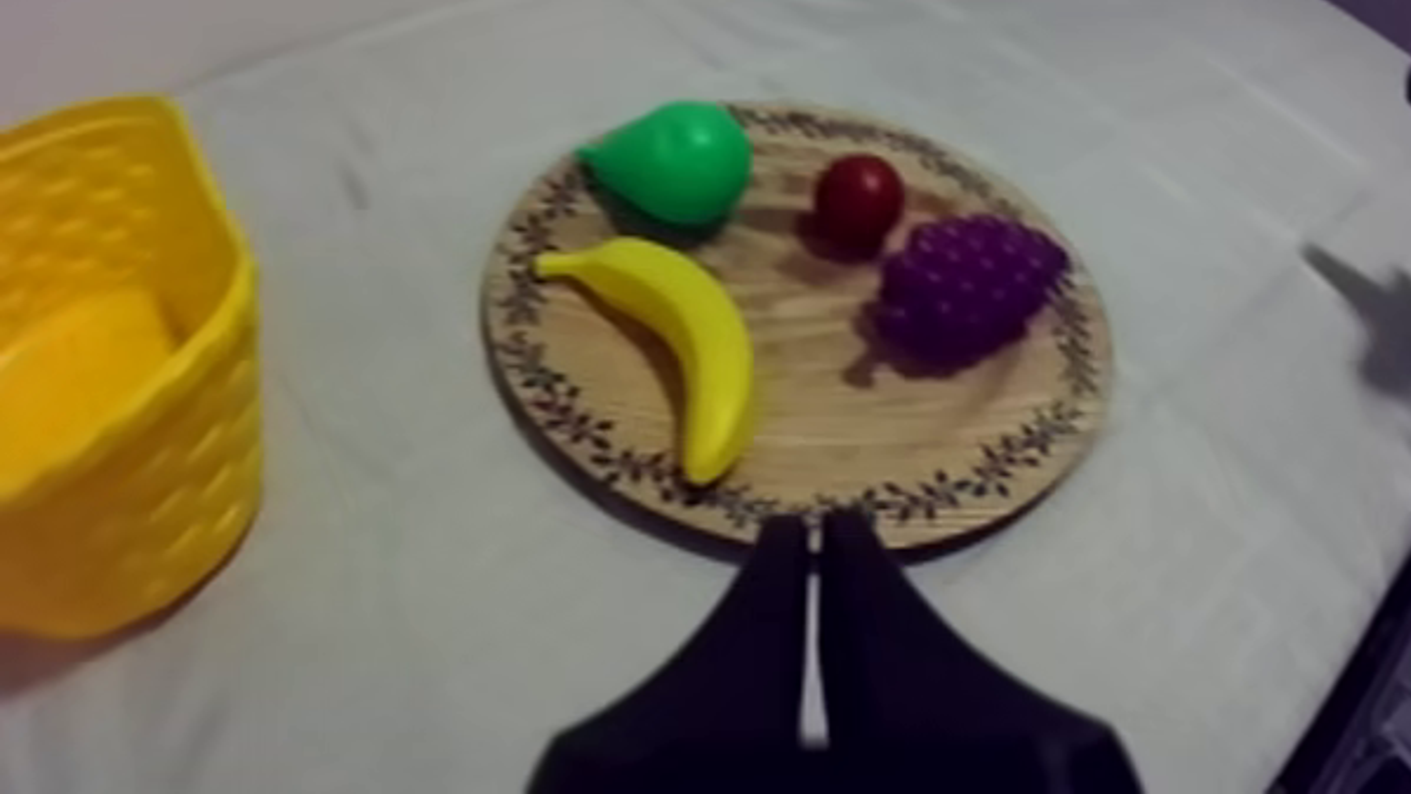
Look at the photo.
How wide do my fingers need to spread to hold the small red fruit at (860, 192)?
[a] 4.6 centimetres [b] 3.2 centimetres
[a]
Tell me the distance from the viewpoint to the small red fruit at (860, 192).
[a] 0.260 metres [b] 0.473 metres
[b]
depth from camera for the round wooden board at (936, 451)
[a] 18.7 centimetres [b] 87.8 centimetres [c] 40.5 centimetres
[c]
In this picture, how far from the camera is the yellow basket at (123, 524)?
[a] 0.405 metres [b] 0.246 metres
[b]
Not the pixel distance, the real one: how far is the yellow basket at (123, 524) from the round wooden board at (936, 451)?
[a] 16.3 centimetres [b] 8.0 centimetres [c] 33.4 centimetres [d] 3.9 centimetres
[c]
